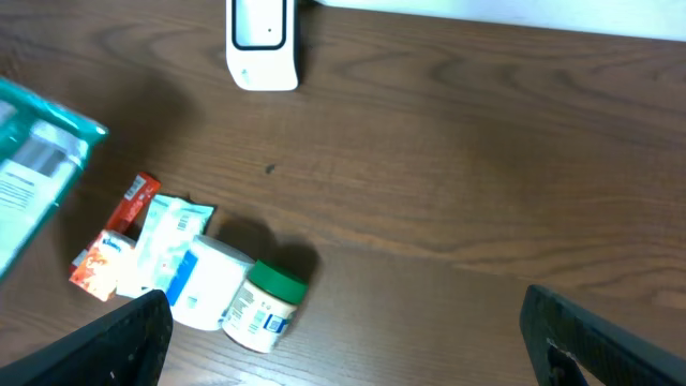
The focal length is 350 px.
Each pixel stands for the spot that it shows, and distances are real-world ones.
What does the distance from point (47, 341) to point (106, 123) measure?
0.303m

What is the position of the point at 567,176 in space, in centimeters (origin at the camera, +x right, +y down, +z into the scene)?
(28.8, -1.9, 43.6)

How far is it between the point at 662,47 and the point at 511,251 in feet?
1.155

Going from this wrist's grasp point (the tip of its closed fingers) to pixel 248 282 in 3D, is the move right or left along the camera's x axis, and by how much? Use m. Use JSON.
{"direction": "left", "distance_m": 0.100}

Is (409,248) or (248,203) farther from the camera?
(248,203)

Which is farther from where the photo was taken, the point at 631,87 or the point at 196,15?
the point at 196,15

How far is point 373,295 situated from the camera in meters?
0.422

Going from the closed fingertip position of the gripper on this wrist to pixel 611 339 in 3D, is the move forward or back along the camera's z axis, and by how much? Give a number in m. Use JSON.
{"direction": "back", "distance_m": 0.026}

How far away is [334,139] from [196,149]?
196 millimetres

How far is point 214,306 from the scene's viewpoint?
0.372 meters

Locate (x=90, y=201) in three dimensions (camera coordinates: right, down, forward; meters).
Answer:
(-0.350, 0.014, 0.485)

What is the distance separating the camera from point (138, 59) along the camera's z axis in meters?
0.535

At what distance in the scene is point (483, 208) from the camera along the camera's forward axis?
0.436m

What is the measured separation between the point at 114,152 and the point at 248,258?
0.891ft

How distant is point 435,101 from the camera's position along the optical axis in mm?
476

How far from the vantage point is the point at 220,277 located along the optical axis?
1.218 feet

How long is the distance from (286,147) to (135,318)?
0.413 m

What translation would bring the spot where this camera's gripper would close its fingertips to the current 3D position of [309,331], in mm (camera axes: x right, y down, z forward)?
(-37, 134, 323)

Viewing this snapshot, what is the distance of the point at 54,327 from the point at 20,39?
0.467 metres

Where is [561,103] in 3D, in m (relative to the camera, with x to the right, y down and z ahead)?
(0.295, -0.117, 0.460)

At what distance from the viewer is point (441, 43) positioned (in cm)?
49.6

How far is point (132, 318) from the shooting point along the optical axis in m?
0.075

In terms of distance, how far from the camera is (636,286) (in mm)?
399

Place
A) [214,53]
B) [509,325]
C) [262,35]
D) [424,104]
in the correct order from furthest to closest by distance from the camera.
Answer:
[214,53], [424,104], [262,35], [509,325]

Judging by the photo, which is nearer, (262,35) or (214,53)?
(262,35)

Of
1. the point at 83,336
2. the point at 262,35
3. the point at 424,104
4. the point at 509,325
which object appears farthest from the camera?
the point at 424,104

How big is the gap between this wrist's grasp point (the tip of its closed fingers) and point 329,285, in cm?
34.5
